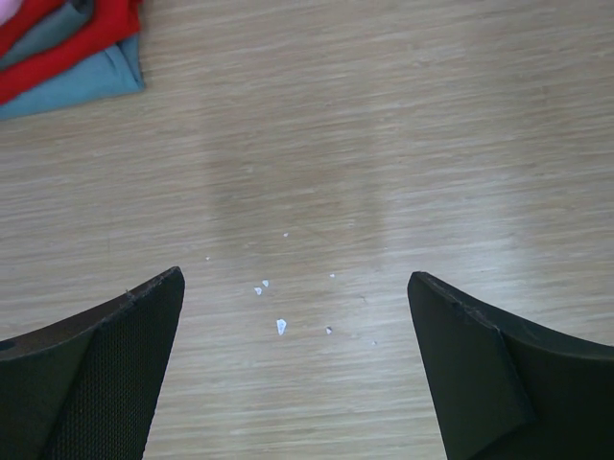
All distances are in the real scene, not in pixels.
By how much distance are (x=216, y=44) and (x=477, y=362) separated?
0.368 m

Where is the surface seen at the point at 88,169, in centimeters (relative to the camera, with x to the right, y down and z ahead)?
(-22.2, -6.4, 37.8)

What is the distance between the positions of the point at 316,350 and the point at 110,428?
0.292 metres

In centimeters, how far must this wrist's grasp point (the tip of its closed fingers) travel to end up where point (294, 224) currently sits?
21.7

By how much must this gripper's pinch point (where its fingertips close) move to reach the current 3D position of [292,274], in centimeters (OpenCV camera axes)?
(-1.2, 2.3, 21.8)

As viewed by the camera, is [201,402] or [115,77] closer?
[115,77]

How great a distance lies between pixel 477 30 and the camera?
0.342 metres

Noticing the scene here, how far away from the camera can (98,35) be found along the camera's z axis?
316mm

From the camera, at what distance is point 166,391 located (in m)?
0.383

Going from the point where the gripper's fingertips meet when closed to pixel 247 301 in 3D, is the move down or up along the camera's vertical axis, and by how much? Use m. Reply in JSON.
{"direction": "down", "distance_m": 0.050}

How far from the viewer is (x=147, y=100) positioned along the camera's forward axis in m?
0.370

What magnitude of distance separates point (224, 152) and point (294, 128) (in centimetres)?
7.1

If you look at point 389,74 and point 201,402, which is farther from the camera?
point 201,402

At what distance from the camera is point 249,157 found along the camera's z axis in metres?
0.365

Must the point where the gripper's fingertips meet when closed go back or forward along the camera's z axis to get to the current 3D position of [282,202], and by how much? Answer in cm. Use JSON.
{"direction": "forward", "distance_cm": 21.5}

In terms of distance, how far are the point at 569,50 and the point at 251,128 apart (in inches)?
11.75

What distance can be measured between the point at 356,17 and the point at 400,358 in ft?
1.072

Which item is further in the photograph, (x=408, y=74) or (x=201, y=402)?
(x=201, y=402)

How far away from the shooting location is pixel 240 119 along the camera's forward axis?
0.364 m

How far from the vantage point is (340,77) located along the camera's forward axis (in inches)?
13.94

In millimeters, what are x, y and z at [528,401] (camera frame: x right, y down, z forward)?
(43, 33, 73)

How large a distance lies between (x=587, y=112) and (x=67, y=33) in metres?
0.452

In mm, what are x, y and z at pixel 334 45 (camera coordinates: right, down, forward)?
(25, -176, 353)

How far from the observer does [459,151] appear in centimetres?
34.8

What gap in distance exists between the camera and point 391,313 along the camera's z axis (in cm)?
36.1
